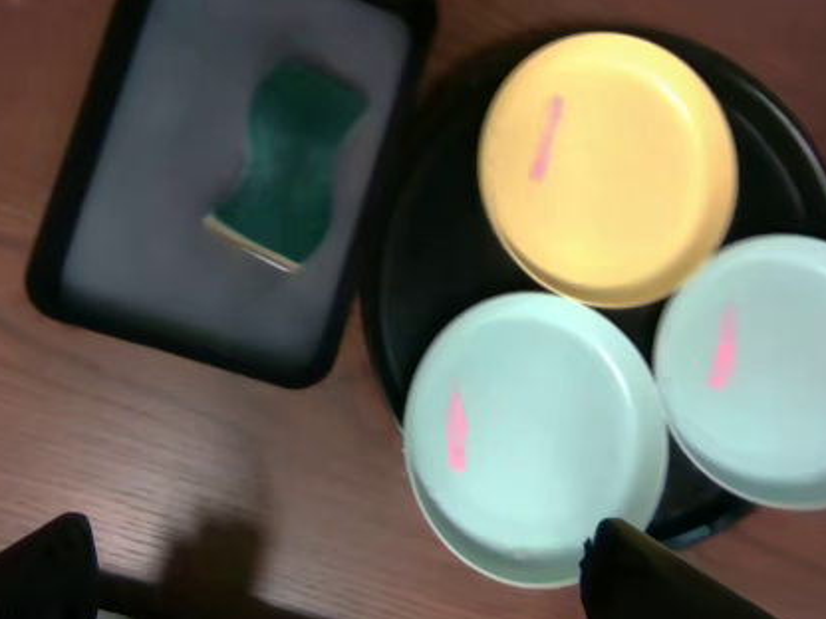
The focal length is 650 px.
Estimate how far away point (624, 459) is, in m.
0.44
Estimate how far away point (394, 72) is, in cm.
43.5
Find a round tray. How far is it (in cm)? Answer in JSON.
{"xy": [441, 268], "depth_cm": 43.8}
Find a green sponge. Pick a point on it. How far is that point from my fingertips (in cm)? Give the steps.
Where the fingertips would meet: pixel (336, 550), depth ≈ 9.5 cm
Green sponge: pixel (304, 112), depth ≈ 39.8 cm
Forward = object depth - fingertip depth = 39.8 - 9.5 = 30.3 cm
Right of the fingertips ≈ -2.2 cm
Down from the fingertips ≈ -16.3 cm
Total distance = √(forward² + right² + down²) = √(30.3² + (-2.2)² + (-16.3)²) = 34.5 cm
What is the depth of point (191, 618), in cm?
41.8
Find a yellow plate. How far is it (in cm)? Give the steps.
Pixel: (608, 173)
Edge pixels: (512, 73), (701, 262)
Span in the image = √((701 - 512)² + (262 - 73)²) = 267 px
Actual span ≈ 18.5 cm
Depth = focal length · actual span / span in the image = 650 · 18.5 / 267 = 45.0 cm
